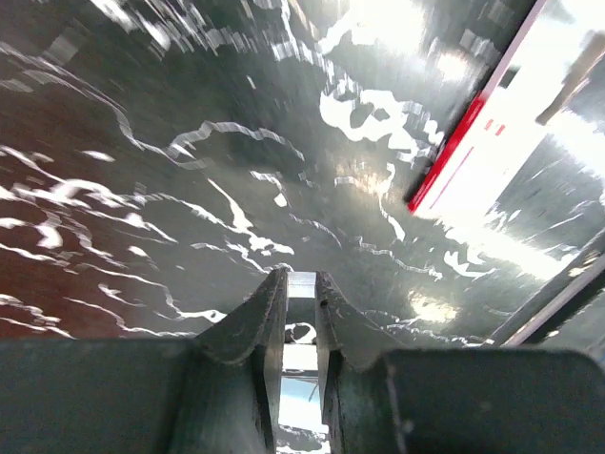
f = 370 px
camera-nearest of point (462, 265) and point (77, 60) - point (77, 60)
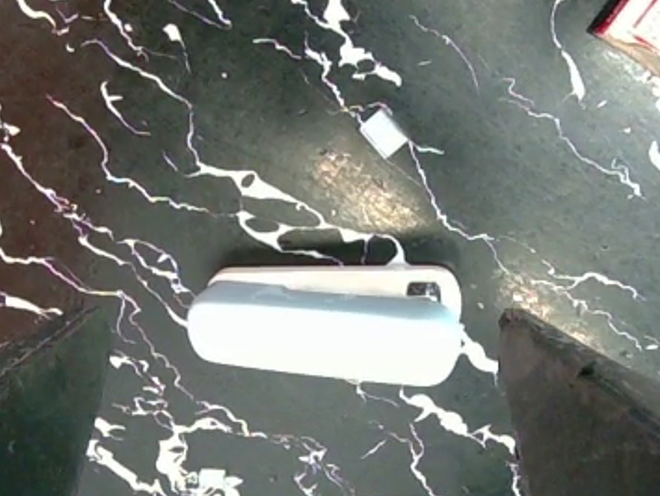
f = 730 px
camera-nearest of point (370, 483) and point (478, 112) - point (478, 112)
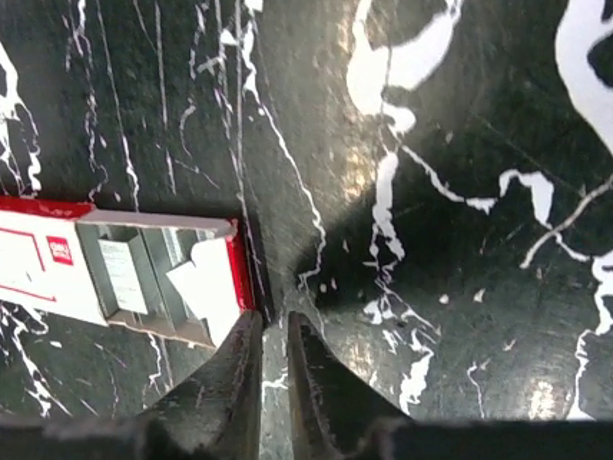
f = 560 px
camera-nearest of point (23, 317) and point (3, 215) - point (3, 215)
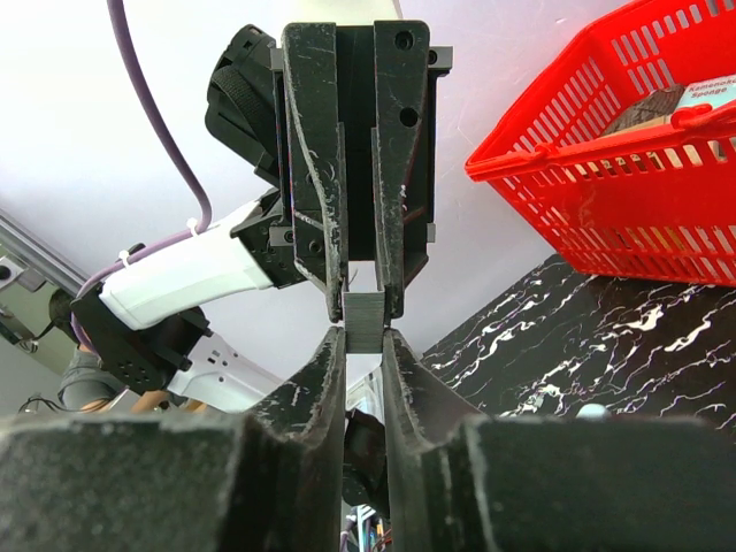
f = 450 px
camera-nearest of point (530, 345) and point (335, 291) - point (335, 291)
